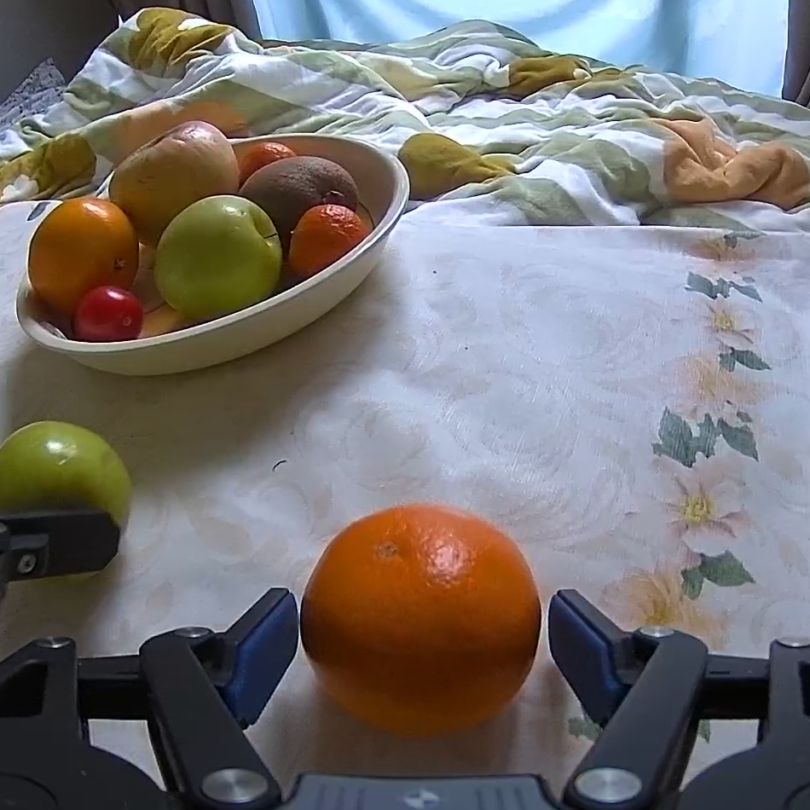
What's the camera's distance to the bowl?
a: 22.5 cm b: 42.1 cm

a

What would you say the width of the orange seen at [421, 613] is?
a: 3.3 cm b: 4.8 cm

b

